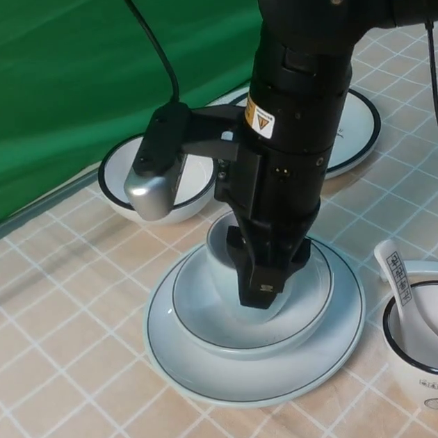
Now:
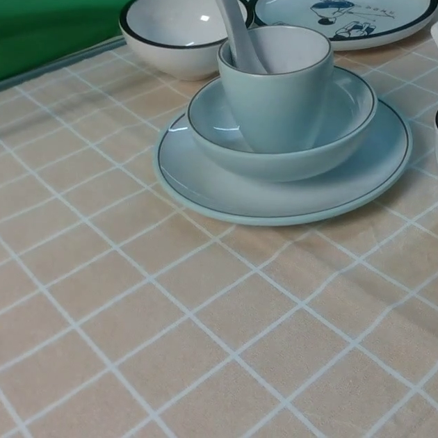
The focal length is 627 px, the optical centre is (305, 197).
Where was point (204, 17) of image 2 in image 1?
hidden
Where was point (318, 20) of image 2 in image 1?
hidden
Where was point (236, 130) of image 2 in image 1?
[215, 298]
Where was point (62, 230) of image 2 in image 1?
[71, 412]
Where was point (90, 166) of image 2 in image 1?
[86, 334]
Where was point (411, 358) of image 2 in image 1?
out of view
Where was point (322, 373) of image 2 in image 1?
out of view
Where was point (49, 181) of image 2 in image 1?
[51, 355]
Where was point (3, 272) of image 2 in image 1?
out of view
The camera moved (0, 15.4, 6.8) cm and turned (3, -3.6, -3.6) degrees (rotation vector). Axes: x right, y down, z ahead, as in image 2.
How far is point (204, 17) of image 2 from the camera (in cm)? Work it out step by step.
Match in image 1: hidden, so can't triangulate
Depth ≈ 57.2 cm
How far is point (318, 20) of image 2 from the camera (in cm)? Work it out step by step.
Match in image 1: hidden, so can't triangulate
Depth ≈ 63.7 cm
